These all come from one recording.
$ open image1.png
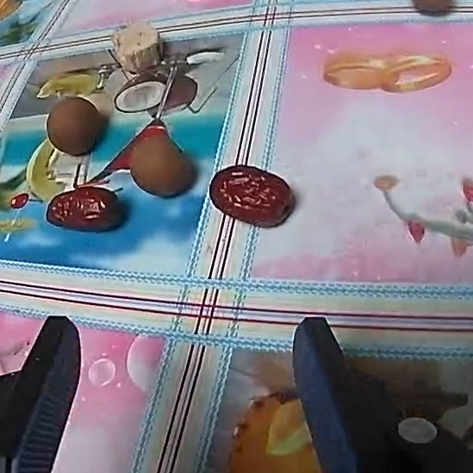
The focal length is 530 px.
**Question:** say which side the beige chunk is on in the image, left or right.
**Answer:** left

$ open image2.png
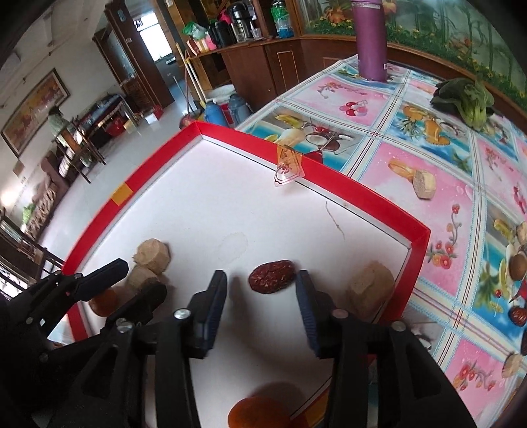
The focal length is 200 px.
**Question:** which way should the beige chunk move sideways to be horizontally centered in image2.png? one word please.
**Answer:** left

